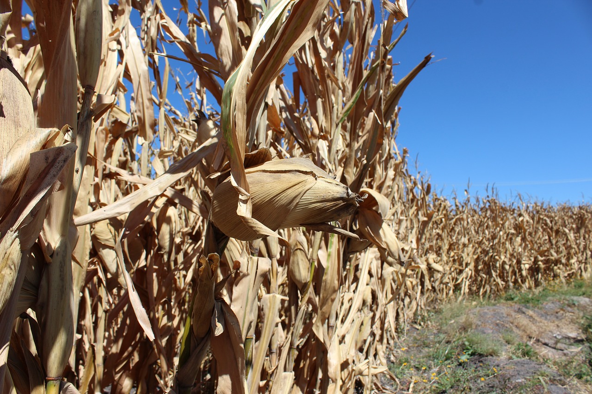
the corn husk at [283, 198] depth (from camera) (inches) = 21.9
